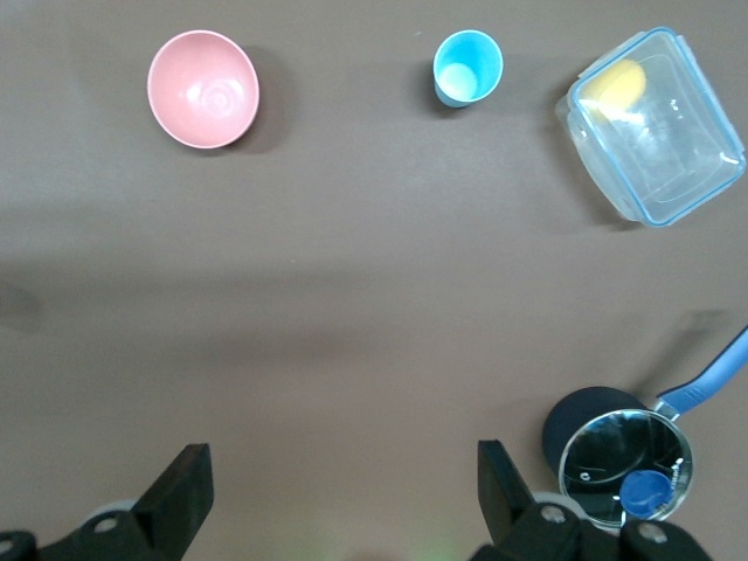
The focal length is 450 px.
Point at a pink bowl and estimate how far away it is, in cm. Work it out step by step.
Position in the image: (203, 88)
Edge pixels: (203, 30), (203, 147)
Size in the image = 147 - 30 = 117 px
Real size ≈ 13.6 cm
Distance = focal length × real size / size in the image = 450 × 13.6 / 117 = 52.3 cm
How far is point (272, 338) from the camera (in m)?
0.65
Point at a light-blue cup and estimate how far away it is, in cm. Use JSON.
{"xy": [469, 61], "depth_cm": 56.1}
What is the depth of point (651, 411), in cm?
57.1
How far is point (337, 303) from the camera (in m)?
0.63
